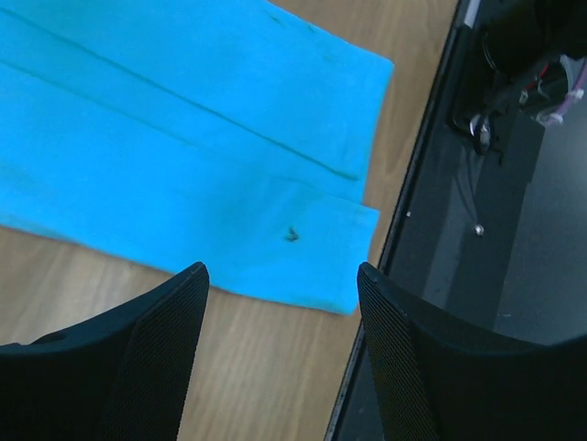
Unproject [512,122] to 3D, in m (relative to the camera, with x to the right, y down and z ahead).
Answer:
(0.220, -0.104, 0.362)

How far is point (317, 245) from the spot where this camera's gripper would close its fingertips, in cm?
14.2

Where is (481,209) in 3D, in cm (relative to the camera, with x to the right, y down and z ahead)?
(18.1, -1.5, 34.6)

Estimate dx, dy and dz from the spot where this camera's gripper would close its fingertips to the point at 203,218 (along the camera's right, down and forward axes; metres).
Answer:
(-0.062, -0.024, 0.115)

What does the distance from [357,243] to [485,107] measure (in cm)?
19.1

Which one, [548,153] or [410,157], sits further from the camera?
[548,153]

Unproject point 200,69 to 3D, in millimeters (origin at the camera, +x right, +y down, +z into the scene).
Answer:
(-72, -117, 270)

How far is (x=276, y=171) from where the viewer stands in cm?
28.4

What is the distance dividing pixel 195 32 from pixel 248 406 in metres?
0.28

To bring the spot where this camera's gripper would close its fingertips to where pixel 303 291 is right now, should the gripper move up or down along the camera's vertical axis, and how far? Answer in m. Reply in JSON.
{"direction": "down", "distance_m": 0.034}

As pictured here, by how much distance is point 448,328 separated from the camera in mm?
80

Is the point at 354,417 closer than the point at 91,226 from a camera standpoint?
No

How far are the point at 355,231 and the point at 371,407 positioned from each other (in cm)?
14.8

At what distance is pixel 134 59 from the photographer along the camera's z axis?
0.840ft

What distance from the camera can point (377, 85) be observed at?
0.32 m

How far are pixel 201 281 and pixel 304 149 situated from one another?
179mm

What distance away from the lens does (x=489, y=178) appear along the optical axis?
1.153ft

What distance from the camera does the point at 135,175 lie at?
25.1 cm

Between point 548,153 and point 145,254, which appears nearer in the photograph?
point 145,254

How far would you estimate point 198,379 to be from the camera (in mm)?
259

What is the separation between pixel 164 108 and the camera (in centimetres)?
26.1

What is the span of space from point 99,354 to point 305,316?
229 millimetres

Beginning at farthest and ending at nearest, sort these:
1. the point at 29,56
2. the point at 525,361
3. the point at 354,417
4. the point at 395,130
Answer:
1. the point at 395,130
2. the point at 354,417
3. the point at 29,56
4. the point at 525,361

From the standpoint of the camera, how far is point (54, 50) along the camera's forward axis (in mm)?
241

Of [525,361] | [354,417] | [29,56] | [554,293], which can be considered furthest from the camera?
[554,293]

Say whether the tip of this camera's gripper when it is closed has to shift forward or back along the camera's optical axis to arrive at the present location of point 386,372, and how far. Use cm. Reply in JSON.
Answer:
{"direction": "back", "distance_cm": 4.6}

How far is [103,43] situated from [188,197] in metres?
0.12
